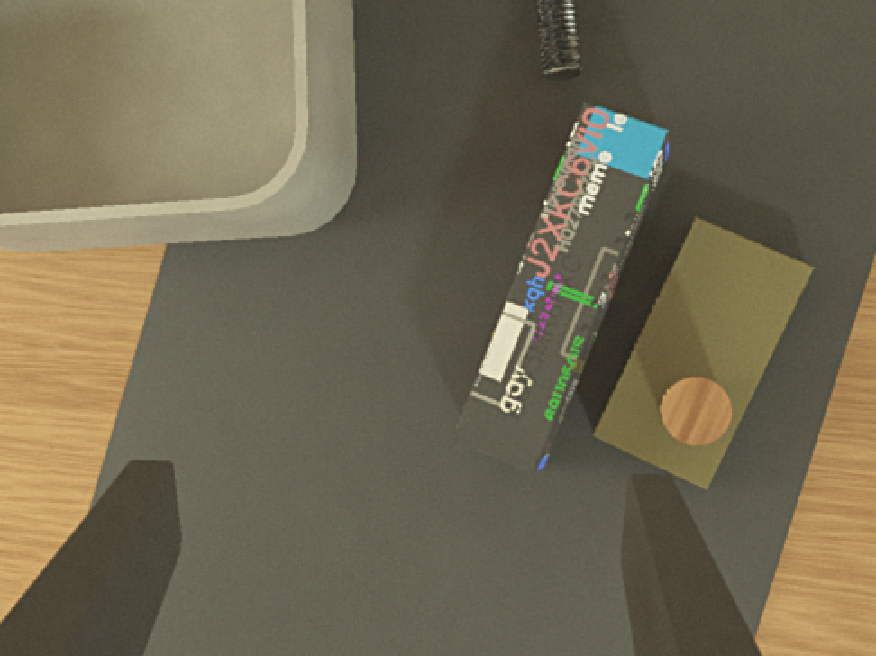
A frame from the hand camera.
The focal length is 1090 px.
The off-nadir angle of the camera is 12 degrees.
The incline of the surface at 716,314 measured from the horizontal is 0 degrees.
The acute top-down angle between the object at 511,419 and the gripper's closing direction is 70 degrees.
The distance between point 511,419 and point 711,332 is 85 millimetres.
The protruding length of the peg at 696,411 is 35 millimetres.
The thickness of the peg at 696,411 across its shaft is 24 millimetres.
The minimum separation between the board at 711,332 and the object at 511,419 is 14 millimetres.
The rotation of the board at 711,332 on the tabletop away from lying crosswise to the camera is 65 degrees.
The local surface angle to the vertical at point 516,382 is 90 degrees.
